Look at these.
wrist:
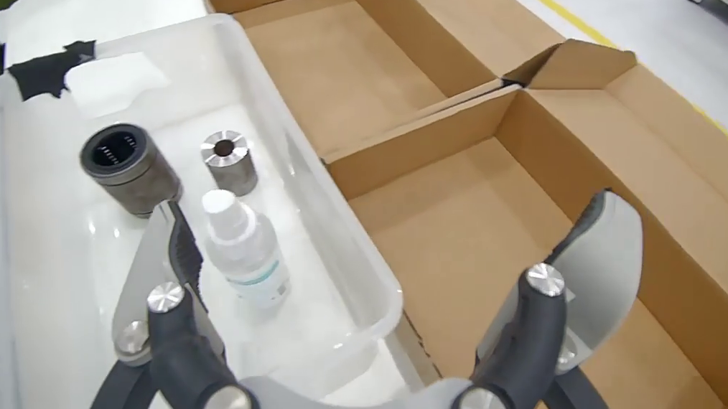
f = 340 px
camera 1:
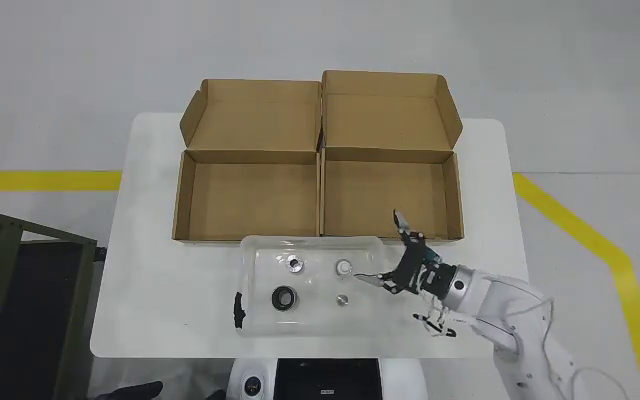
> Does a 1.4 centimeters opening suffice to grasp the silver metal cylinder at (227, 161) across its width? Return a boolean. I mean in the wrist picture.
false
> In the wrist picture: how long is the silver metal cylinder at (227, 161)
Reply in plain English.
About 6.2 centimeters.
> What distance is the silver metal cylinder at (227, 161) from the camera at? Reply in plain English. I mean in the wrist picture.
About 28.1 centimeters.
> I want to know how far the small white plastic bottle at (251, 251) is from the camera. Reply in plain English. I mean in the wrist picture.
19.0 centimeters from the camera.
